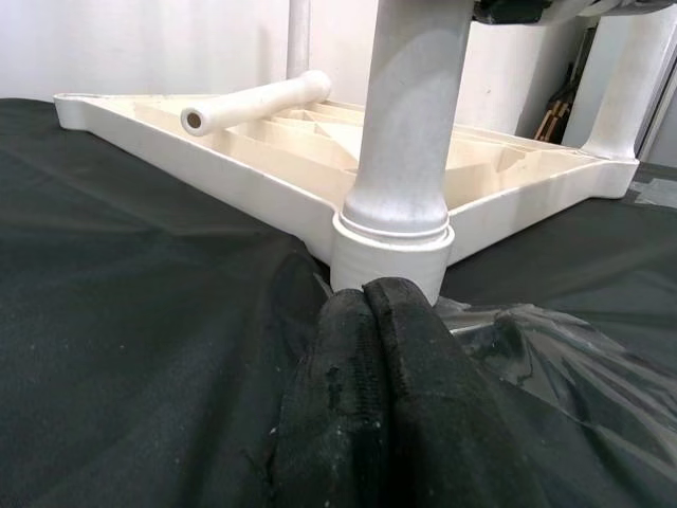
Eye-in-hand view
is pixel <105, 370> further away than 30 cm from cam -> No
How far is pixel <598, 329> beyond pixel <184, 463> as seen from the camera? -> 8.3 cm
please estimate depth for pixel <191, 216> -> 26.2 cm
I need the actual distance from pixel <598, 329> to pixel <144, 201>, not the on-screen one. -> 27.0 cm
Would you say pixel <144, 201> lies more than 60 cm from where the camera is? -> No
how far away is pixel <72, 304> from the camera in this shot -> 17.3 cm
